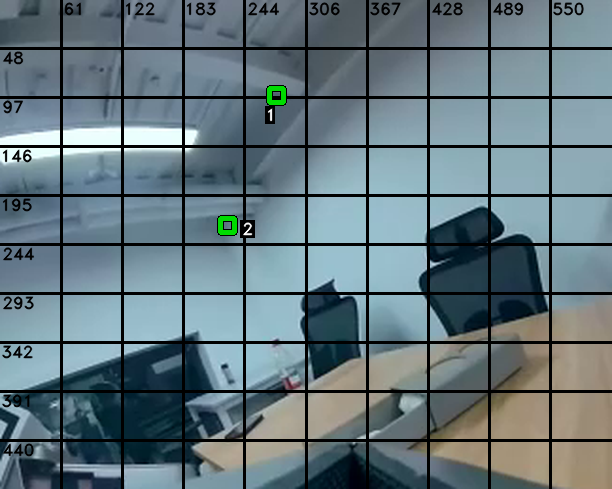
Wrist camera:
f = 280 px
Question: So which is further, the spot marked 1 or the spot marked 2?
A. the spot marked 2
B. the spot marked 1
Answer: A.

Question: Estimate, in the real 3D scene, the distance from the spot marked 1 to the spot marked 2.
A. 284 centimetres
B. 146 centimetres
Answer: B.

